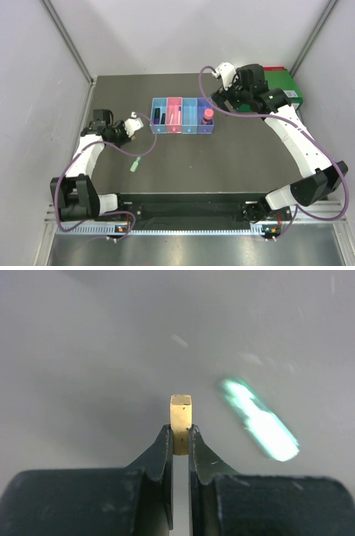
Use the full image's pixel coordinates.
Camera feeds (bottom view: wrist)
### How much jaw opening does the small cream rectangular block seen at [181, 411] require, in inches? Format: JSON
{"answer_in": 0.5}

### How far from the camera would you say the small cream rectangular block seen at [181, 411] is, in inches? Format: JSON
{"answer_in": 5.0}

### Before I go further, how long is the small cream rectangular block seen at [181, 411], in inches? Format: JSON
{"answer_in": 1.5}

